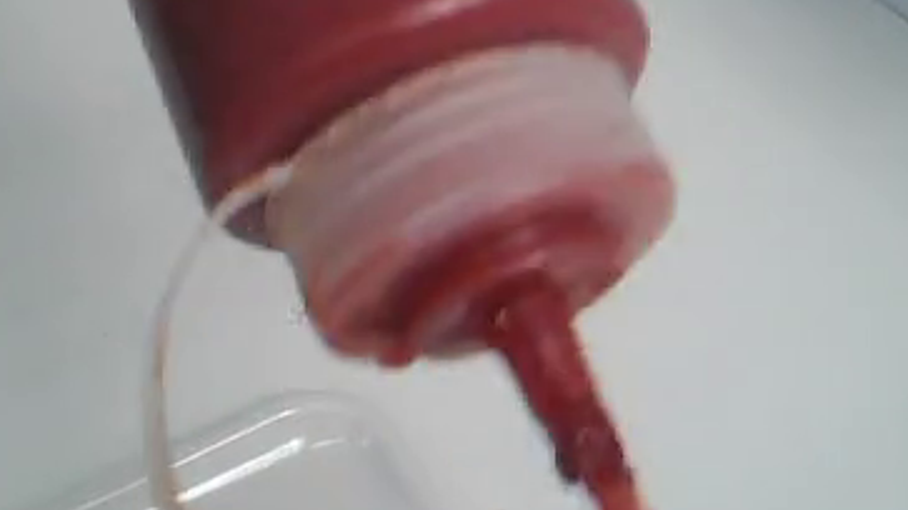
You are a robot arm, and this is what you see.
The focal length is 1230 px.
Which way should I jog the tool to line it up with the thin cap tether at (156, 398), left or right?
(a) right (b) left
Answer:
b
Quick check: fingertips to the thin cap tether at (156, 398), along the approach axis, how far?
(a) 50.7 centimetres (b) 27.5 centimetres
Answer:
b
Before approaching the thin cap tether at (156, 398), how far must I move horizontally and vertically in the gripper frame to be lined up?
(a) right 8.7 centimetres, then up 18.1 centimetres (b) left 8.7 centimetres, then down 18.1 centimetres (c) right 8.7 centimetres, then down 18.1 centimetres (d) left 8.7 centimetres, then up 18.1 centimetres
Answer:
b
